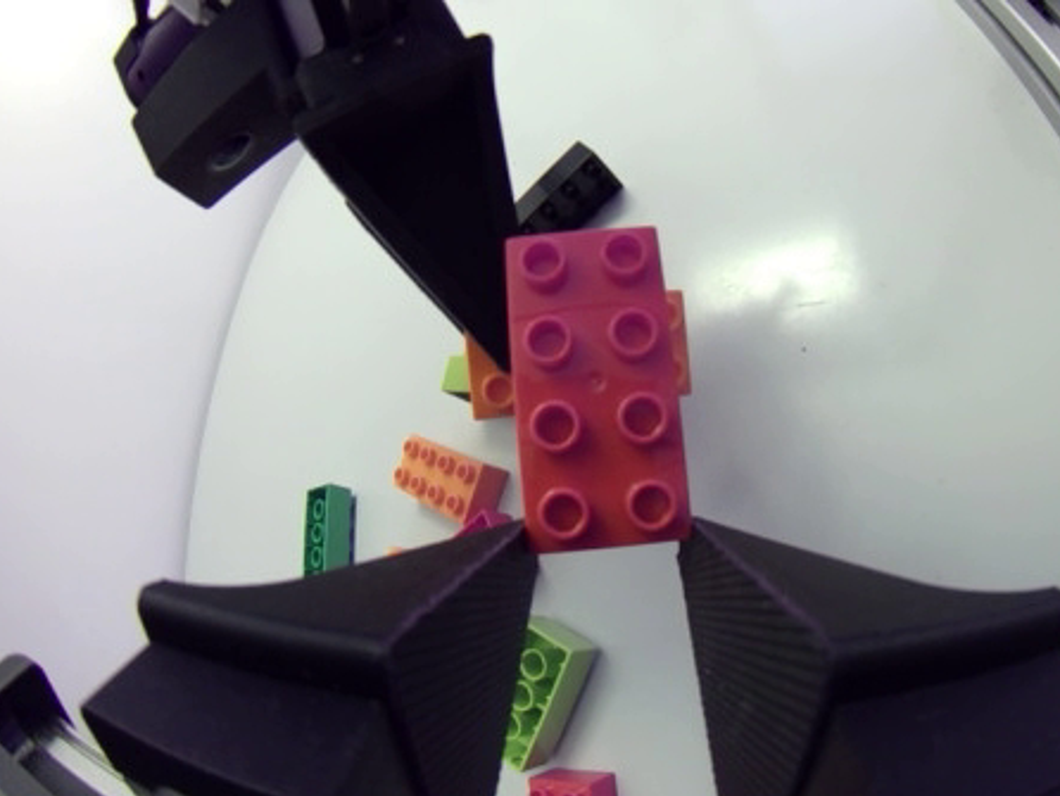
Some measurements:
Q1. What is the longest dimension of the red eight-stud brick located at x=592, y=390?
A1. approximately 6.4 centimeters

